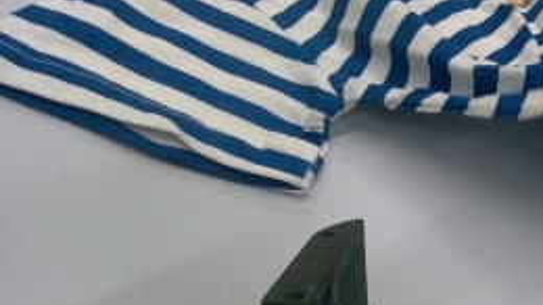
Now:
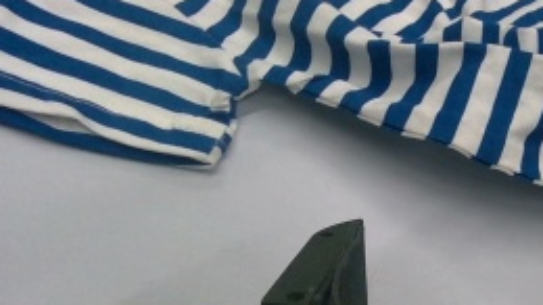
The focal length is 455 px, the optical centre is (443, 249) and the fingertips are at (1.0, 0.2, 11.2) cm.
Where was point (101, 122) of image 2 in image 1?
[198, 138]
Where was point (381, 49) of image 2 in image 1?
[488, 72]
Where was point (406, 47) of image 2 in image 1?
[515, 70]
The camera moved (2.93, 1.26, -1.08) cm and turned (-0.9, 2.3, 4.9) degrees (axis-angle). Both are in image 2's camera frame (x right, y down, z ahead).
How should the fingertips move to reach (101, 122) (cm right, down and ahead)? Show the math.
Match in image 1: (198, 138)
Lens distortion: small
Corrected for the turn = (198, 138) rotated by (0.9, -2.3, -4.9) degrees = (164, 150)
Shift in x = 164 - 101 = 63 px
Pixels from centre = 164 - 443 = -279 px
Depth = (focal length * move right - pixels from centre * move ahead) / shift = (455 * 2.93 - (-279) * (-1.08)) / 63 = (1333.15 - 301.32) / 63 = 1031.83 / 63 = 16.4 cm
Right of the camera: about -12.5 cm
Down from the camera: about -4.6 cm
From the fingertips = (right, down, depth) - fingertips = (-12.5, -4.6, 16.4) - (1.0, 0.2, 11.2) = (-13.5, -4.8, 5.2) cm
If I closed now, would that point be between the fingertips? no
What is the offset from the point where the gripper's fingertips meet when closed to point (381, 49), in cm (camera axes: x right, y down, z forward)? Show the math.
Match in image 1: (488, 72)
Lens distortion: small
Corrected for the turn = (488, 72) rotated by (0.9, -2.3, -4.9) degrees = (454, 62)
Shift in x = 454 - 381 = 73 px
Pixels from centre = 454 - 443 = 11 px
Depth = (focal length * move right - pixels from centre * move ahead) / shift = (455 * 2.93 - 11 * (-1.08)) / 73 = (1333.15 - (-11.88)) / 73 = 1345.03 / 73 = 18.4 cm
Right of the camera = (x - centre x) * depth / focal length = (381 - 443) * 18.4 / 455 = -2.5 cm
Down from the camera = (y - centre y) * depth / focal length = (49 - 249) * 18.4 / 455 = -8.1 cm
From the fingertips = (right, down, depth) - fingertips = (-2.5, -8.1, 18.4) - (1.0, 0.2, 11.2) = (-3.5, -8.3, 7.2) cm
If I closed now, would that point be between the fingertips? no
